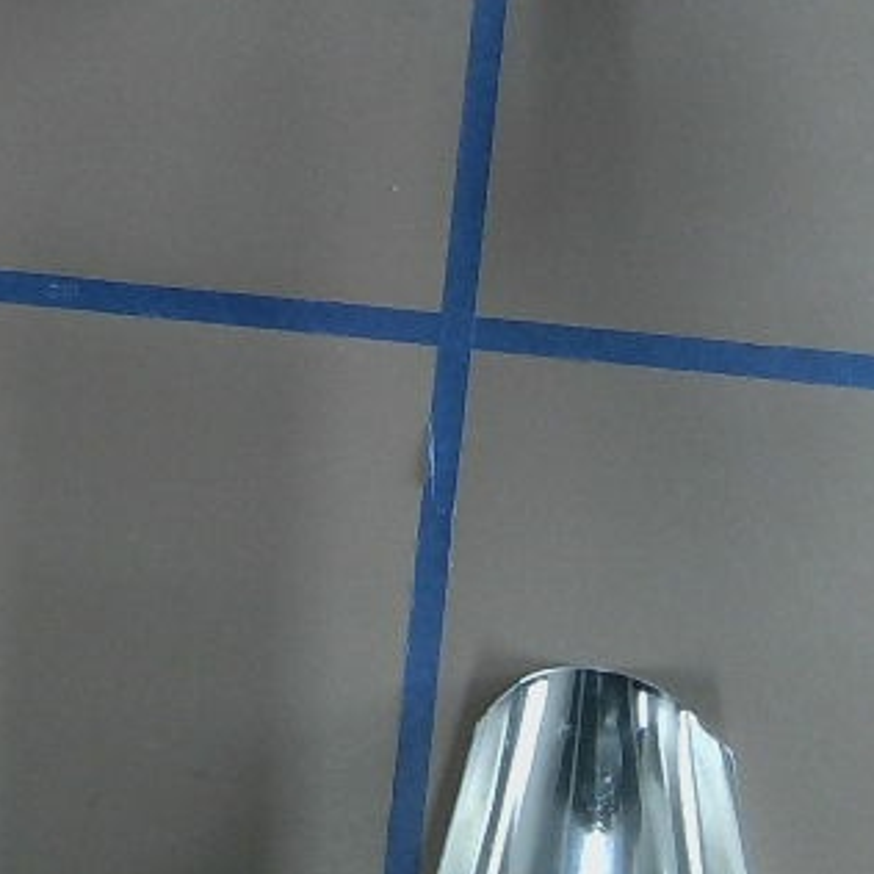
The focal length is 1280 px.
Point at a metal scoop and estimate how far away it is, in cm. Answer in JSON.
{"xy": [593, 850], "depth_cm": 34.8}
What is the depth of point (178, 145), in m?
0.39
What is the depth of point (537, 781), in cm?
35.3
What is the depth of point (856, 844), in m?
0.36
